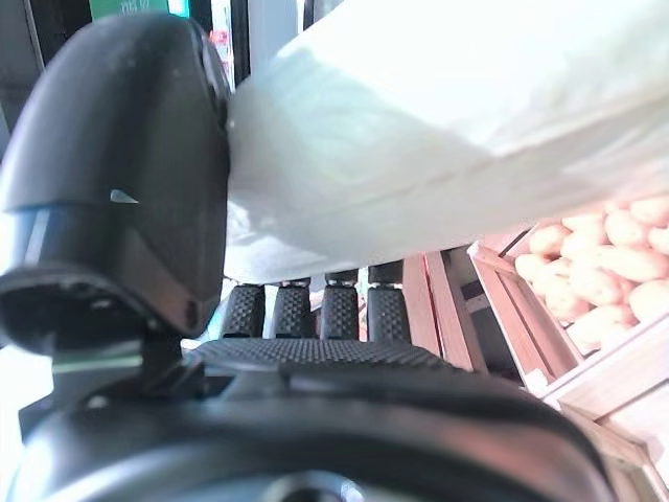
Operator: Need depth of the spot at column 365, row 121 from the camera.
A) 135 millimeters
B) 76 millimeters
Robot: B
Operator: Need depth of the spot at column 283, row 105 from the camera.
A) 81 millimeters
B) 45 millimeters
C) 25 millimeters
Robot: A
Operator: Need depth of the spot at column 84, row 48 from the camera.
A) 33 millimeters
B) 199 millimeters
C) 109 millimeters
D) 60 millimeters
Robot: D
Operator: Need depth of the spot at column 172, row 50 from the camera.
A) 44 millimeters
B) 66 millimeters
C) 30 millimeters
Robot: B
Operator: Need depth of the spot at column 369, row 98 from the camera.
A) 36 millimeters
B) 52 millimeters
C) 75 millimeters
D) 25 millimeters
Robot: C
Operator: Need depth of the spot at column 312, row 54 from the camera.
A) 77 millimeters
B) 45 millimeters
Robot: A
